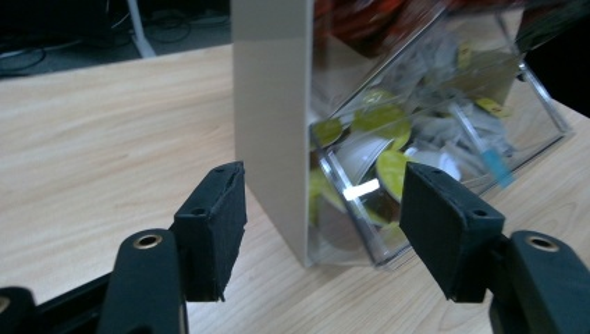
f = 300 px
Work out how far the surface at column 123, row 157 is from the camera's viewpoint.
I'd estimate 11.6 in.
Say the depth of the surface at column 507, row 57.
It's 11.1 in away.
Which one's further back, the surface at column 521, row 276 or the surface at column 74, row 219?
The surface at column 74, row 219 lies farther out.
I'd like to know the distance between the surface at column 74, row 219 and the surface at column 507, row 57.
Straight line: 16.0 in.
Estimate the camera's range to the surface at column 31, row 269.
It's roughly 8.5 in from the lens.
